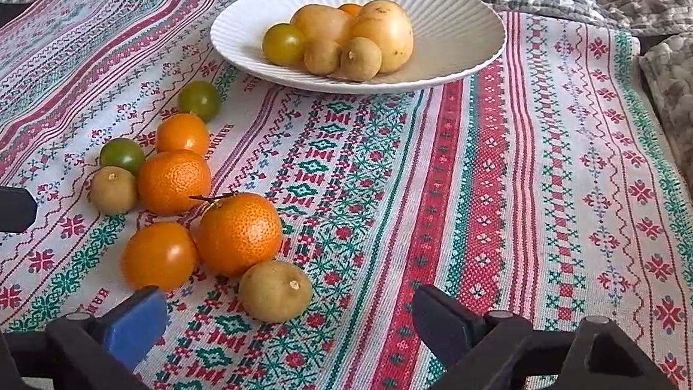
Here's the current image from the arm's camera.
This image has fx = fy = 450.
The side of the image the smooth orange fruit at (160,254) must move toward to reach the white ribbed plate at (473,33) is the right.
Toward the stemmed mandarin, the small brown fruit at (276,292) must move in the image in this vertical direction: up.
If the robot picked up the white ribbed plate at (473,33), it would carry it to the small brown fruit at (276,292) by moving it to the left in the frame.
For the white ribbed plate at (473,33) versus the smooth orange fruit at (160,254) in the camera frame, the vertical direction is up.
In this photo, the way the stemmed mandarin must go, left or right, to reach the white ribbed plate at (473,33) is right.
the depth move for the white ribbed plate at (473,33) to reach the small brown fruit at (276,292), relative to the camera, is closer
